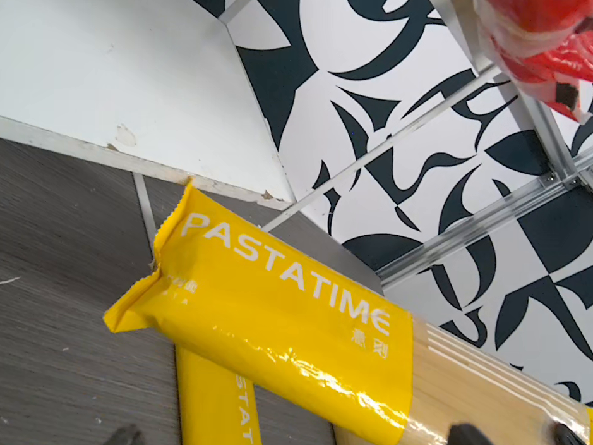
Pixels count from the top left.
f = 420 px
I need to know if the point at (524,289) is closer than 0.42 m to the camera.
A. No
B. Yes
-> A.
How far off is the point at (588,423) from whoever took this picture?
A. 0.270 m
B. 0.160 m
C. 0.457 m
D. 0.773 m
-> A.
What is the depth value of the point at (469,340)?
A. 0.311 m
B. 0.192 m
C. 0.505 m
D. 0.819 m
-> D.
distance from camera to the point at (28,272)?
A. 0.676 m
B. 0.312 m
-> B.
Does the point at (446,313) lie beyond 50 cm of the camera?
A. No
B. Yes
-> B.
